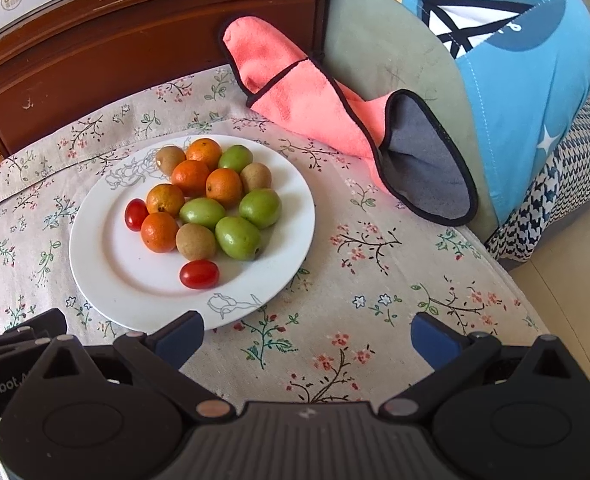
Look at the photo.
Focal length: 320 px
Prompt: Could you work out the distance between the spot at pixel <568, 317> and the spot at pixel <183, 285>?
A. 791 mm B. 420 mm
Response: A

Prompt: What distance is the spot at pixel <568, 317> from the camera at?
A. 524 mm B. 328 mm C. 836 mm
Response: A

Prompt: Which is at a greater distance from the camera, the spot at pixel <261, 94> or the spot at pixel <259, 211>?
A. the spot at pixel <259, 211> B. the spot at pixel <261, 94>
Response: B

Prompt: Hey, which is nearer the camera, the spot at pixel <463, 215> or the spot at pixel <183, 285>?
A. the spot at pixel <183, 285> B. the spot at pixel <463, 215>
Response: A

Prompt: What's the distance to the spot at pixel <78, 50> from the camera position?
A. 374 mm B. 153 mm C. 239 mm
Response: C

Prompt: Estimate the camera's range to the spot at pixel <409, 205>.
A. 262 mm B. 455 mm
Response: A

